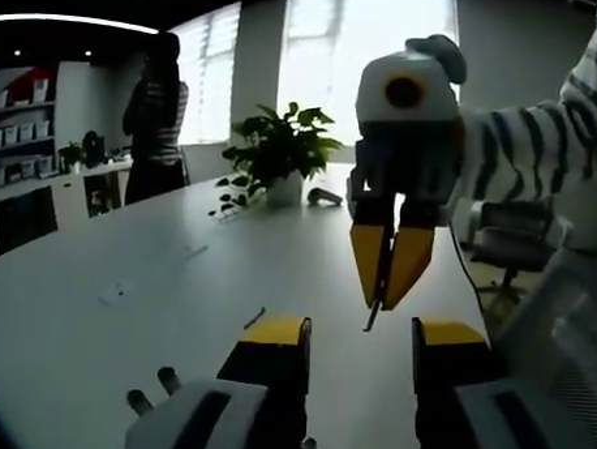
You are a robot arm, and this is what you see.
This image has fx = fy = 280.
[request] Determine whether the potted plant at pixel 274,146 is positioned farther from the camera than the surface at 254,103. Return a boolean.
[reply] false
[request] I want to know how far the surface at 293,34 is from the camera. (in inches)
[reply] 94.5
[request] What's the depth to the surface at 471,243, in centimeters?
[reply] 128.7
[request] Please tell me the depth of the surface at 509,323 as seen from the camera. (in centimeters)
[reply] 26.9
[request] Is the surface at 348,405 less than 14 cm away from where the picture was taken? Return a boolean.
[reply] false
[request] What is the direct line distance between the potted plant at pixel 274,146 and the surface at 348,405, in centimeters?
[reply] 80.3
